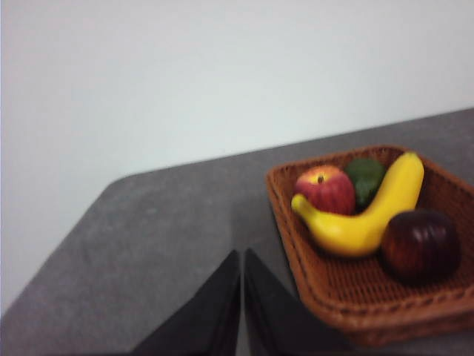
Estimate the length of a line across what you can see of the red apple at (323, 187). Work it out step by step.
Actual size ≈ 6.3 cm
Edge pixels: (296, 182), (354, 193)
Size in pixels = √((354 - 296)² + (193 - 182)²) = 59 px
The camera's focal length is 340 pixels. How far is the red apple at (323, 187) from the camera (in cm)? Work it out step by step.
Depth = focal length · actual size / size in pixels = 340 · 6.3 / 59 = 36.3 cm
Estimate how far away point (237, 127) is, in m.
0.727
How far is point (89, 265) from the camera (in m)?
0.444
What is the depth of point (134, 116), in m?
0.701
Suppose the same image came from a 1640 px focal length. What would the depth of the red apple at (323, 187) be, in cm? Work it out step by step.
Depth = focal length · actual size / size in pixels = 1640 · 6.3 / 59 = 175.1 cm
